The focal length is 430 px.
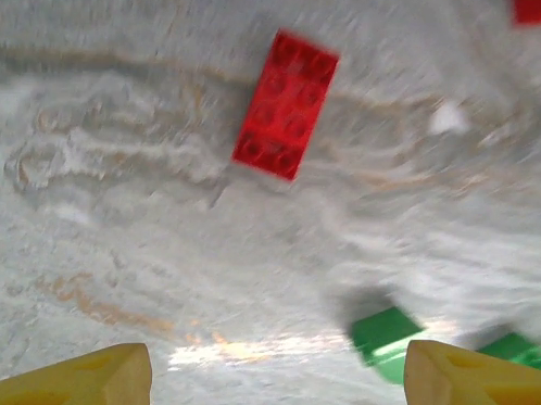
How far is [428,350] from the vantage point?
0.271 feet

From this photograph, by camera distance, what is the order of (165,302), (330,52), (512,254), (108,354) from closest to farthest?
(108,354) < (330,52) < (165,302) < (512,254)

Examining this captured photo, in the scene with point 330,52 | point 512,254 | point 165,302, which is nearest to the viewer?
point 330,52

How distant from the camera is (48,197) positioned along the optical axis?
0.21 meters

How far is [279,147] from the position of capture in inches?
7.92

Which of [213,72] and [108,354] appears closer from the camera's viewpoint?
[108,354]

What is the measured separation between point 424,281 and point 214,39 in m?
0.17

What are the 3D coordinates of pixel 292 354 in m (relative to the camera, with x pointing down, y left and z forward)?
(0.084, -0.012, 0.235)

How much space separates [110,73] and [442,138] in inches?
6.87

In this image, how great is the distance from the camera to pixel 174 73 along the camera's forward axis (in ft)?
0.68

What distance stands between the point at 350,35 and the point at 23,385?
0.669 ft

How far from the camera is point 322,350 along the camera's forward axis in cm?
23.7

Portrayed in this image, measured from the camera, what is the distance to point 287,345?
0.767 ft

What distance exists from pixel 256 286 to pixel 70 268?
0.10 metres

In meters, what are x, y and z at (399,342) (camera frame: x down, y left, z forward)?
(0.069, -0.063, 0.208)

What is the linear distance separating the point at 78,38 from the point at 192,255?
0.388 ft

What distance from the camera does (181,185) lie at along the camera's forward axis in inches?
8.48

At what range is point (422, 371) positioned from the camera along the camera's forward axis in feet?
0.27

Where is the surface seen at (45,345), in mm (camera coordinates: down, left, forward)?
(74, 116, 216)

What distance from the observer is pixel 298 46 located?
0.644ft

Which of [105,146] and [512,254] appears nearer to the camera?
[105,146]

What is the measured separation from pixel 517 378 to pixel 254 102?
0.15 meters
